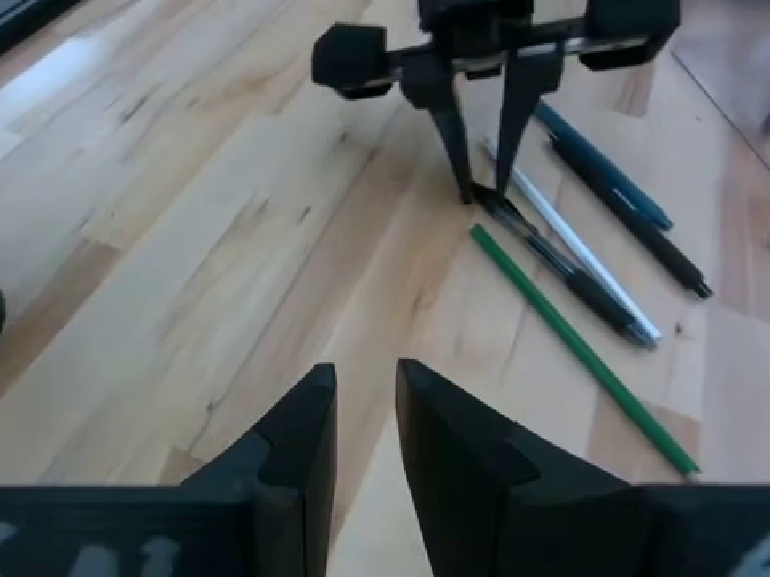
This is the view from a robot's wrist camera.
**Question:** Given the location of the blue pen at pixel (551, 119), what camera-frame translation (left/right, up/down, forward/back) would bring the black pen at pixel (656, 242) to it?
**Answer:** Left by 3.2 centimeters; up by 9.3 centimeters; forward by 6.4 centimeters

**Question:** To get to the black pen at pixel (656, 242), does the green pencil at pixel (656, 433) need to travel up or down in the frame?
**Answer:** Up

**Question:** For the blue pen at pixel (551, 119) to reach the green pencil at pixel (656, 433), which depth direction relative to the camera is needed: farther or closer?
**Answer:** Closer

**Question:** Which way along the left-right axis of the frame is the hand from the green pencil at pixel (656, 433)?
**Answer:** Left

